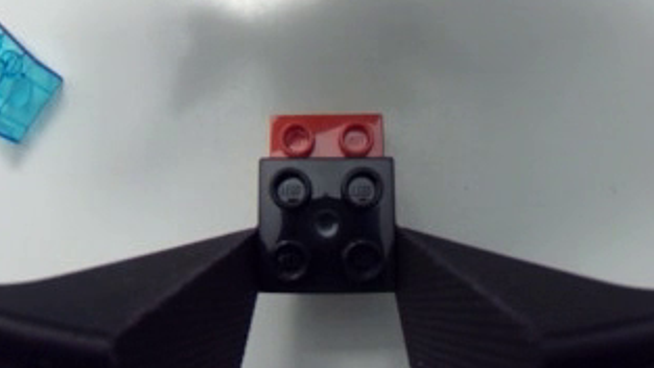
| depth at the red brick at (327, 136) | 0.13 metres |
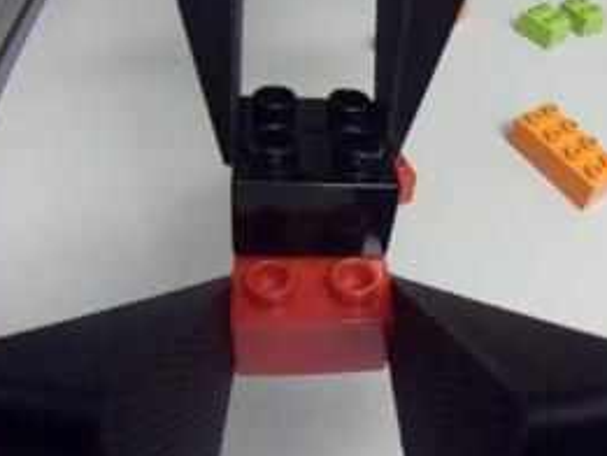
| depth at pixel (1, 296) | 0.22 metres |
